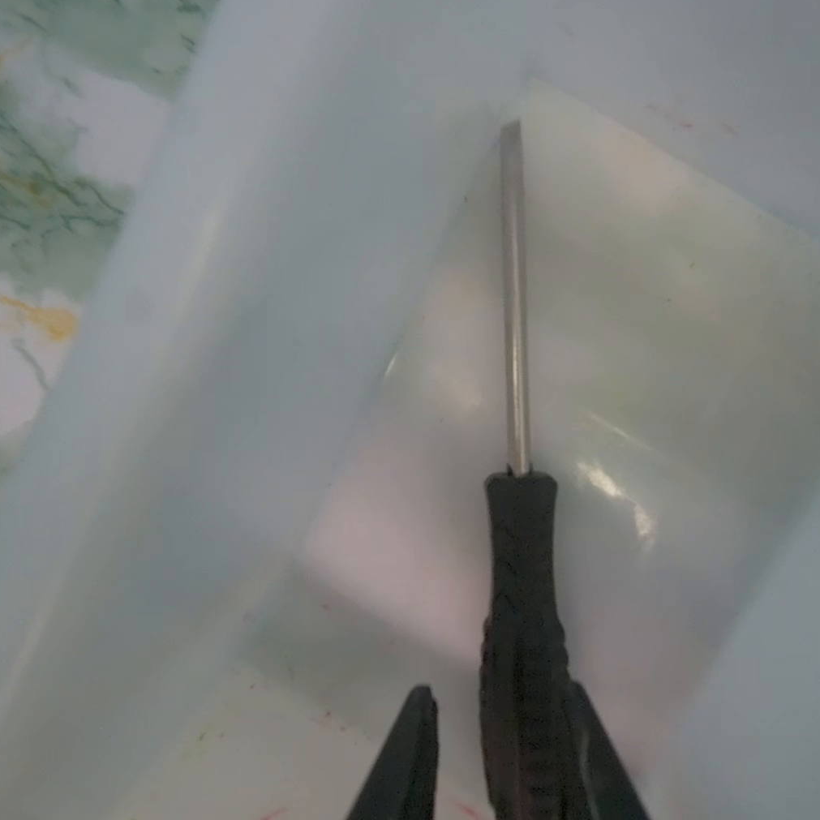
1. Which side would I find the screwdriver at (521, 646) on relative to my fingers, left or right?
Right.
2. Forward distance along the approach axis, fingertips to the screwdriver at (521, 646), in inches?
0.6 inches.
